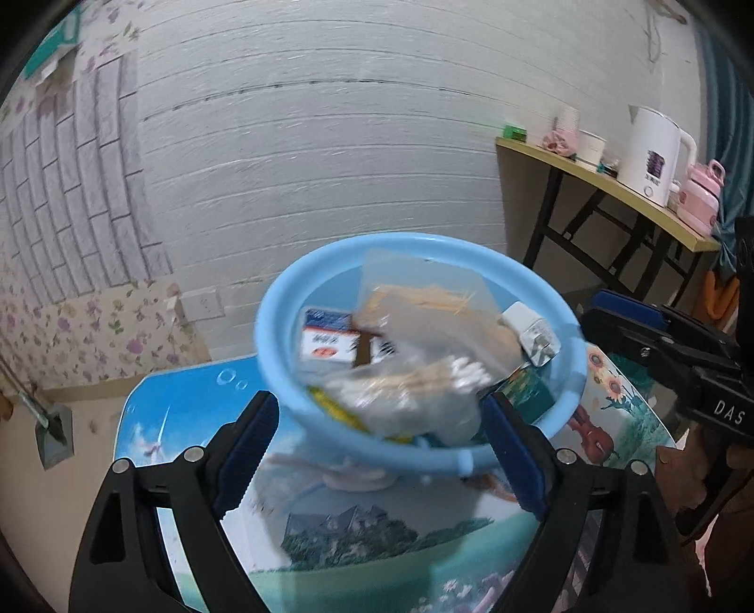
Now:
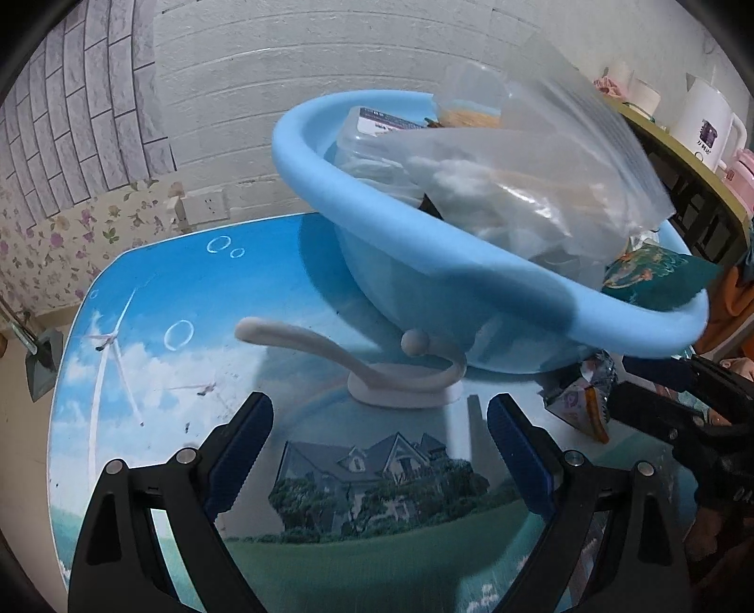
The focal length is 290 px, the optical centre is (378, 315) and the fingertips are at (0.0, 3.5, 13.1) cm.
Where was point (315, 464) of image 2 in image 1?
[307, 525]
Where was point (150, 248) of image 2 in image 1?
[171, 376]
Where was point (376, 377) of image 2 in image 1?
[340, 475]
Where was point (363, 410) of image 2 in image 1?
[335, 493]
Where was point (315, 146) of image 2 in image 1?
[280, 335]
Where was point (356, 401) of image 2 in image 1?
[330, 489]
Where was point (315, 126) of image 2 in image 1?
[280, 313]
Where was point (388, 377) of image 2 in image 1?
[347, 474]
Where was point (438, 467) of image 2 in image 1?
[383, 524]
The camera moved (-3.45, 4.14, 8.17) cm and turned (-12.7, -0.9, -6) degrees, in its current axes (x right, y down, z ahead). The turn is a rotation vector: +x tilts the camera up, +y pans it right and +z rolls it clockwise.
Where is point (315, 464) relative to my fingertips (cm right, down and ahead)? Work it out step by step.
Same point in image 1: (307, 525)
Lens distortion: too large to triangulate
Estimated depth ≈ 11.1 cm
Right of the camera ≈ -2.8 cm
Down from the camera ≈ 6.4 cm
Offset = (right, down, depth) - fingertips = (-2.8, 6.4, 11.1) - (0.0, 3.5, 13.1) = (-2.8, 2.9, -2.0) cm
Is that point where the fingertips would close? no
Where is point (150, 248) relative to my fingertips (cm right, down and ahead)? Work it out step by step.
Same point in image 1: (171, 376)
Lens distortion: too large to triangulate
Estimated depth ≈ 18.6 cm
Right of the camera ≈ -19.6 cm
Down from the camera ≈ -5.8 cm
Offset = (right, down, depth) - fingertips = (-19.6, -5.8, 18.6) - (0.0, 3.5, 13.1) = (-19.6, -9.3, 5.5) cm
Is that point where the fingertips would close? no
